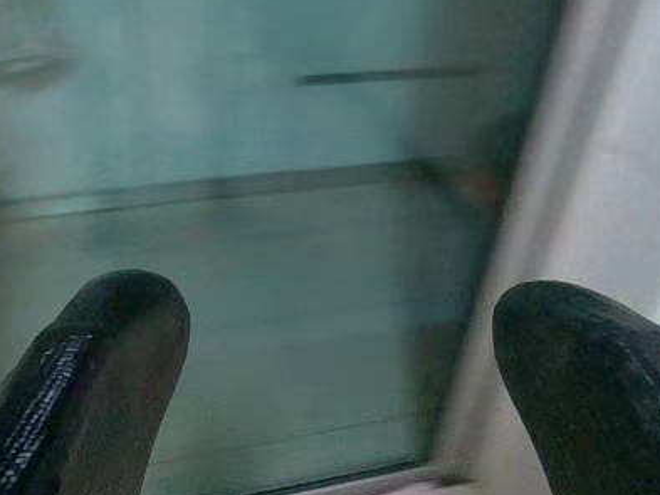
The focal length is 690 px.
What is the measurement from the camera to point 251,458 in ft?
2.916

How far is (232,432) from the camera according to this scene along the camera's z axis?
2.975ft

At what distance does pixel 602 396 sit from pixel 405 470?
2.948ft

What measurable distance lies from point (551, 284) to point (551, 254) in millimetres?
686

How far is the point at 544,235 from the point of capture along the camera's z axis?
749 millimetres

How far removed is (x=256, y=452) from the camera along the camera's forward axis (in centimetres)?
89.5

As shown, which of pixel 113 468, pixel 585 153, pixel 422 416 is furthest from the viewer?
pixel 422 416

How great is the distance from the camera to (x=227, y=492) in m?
0.859

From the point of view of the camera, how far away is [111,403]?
0.072 m

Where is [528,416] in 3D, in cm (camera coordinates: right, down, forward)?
(2.6, 2.3, 9.4)

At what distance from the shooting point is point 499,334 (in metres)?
0.102

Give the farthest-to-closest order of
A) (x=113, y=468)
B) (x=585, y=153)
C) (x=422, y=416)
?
(x=422, y=416) > (x=585, y=153) > (x=113, y=468)

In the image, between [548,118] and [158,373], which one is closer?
[158,373]

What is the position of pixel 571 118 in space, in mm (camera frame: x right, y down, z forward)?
(227, -123, 659)

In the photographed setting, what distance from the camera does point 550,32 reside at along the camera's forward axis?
0.640m

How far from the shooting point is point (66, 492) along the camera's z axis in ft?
0.200

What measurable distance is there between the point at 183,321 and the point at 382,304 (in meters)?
0.767

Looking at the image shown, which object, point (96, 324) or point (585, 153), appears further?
point (585, 153)

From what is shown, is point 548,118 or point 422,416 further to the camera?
point 422,416

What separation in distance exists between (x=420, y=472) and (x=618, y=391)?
908 millimetres

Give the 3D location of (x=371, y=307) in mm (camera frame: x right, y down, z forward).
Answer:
(51, 75, 862)

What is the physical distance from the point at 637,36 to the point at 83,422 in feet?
2.001
